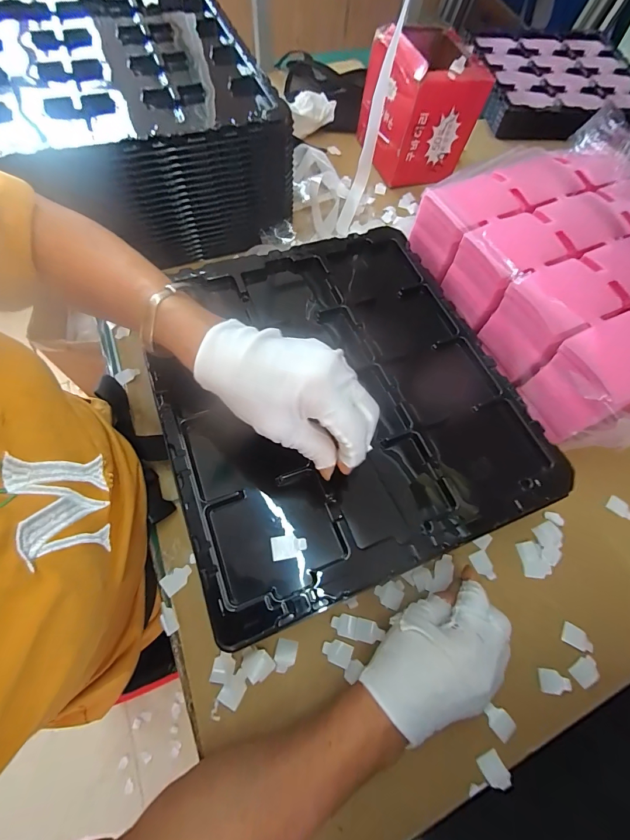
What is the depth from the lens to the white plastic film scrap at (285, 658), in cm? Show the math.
Edge pixels: (289, 639), (281, 673)
Real size parallel to the image plane ≈ 3.0 cm
Apparent size = √((289 - 281)² + (673 - 639)²) = 35 px
Focal length ≈ 350 px
Depth = focal length × real size / apparent size = 350 × 3.0 / 35 = 30.0 cm
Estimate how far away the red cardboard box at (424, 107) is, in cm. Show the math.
Edge pixels: (424, 25), (424, 185)
Real size parallel to the image plane ≈ 25.8 cm
Apparent size = 185 - 25 = 160 px
Depth = focal length × real size / apparent size = 350 × 25.8 / 160 = 56.4 cm
